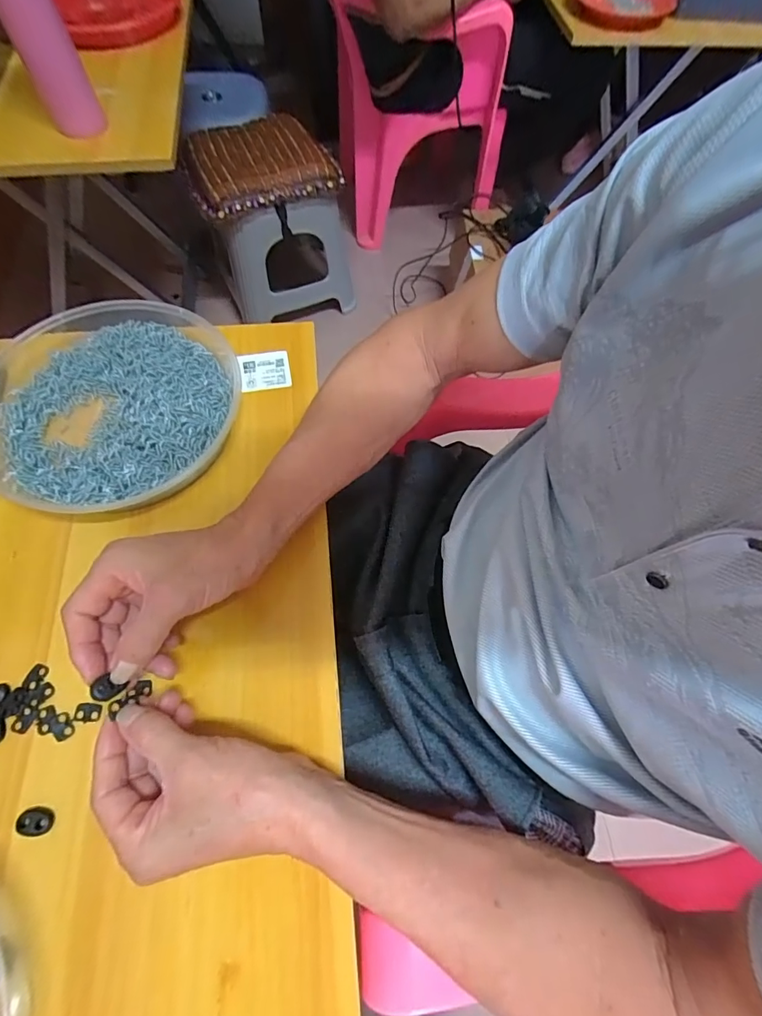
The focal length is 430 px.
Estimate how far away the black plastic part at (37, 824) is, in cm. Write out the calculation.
Edge pixels: (15, 822), (54, 822)
Actual size ≈ 2.6 cm
Apparent size = 54 - 15 = 39 px
Depth = focal length * actual size / apparent size = 430 * 2.6 / 39 = 28.7 cm
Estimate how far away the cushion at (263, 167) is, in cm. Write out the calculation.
Edge pixels: (188, 185), (329, 152)
Actual size ≈ 30.6 cm
Apparent size = sqrt((329 - 188)^2 + (185 - 152)^2) = 145 px
Depth = focal length * actual size / apparent size = 430 * 30.6 / 145 = 90.7 cm
